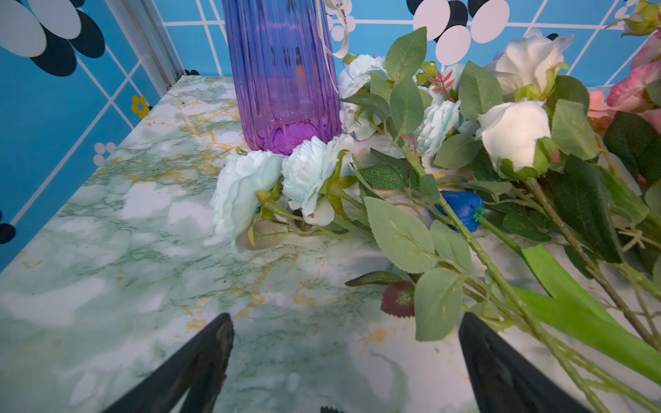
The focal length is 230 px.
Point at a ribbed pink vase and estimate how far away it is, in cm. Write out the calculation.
Pixel: (283, 69)
Edge pixels: (234, 80), (333, 66)
Size in the image = √((333 - 234)² + (80 - 66)²) = 100 px
Real size ≈ 8.8 cm
Depth = focal length · real size / size in the image = 230 · 8.8 / 100 = 20.2 cm
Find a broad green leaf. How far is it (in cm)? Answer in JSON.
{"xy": [405, 241], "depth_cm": 13.6}
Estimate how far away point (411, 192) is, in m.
0.209
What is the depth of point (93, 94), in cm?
28.6
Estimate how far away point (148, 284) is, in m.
0.170
